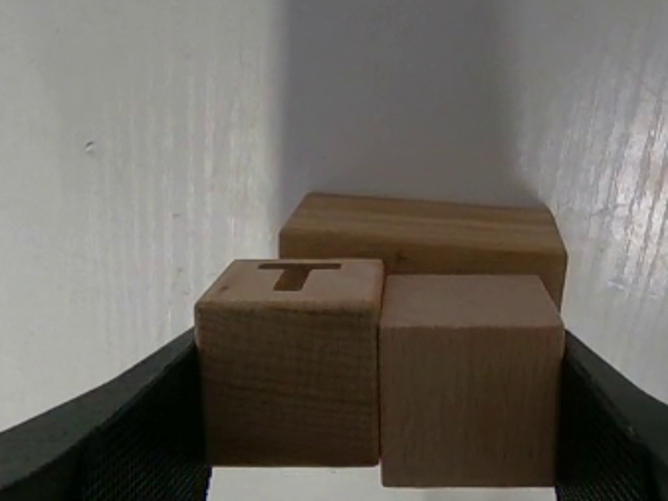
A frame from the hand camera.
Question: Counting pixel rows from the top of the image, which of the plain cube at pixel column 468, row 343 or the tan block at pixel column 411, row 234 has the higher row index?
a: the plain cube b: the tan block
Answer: a

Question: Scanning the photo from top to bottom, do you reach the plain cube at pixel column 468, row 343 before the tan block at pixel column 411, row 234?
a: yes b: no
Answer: b

